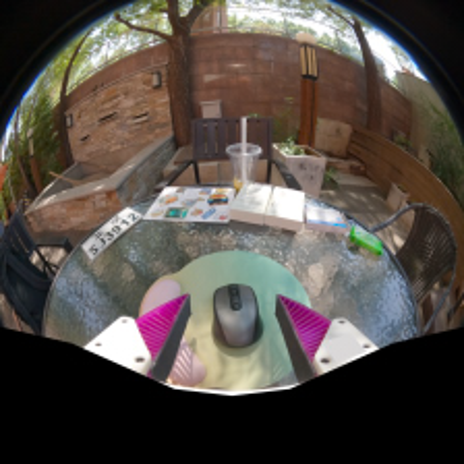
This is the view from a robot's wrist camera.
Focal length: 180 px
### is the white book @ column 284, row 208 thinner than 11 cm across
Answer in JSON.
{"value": true}

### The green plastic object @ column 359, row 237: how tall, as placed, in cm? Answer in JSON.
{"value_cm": 1.8}

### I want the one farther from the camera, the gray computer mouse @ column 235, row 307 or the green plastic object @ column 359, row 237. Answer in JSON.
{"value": "green plastic object"}

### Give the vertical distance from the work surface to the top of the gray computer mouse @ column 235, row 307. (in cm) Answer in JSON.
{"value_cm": 4.1}

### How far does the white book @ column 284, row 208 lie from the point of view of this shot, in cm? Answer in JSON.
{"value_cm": 37.1}

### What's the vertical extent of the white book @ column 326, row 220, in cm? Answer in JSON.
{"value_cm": 1.7}

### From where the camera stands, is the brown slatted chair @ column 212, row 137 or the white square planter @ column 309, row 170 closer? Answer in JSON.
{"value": "brown slatted chair"}

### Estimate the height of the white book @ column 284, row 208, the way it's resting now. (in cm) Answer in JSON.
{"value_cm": 2.5}

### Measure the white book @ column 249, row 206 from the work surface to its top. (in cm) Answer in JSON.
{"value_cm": 2.7}

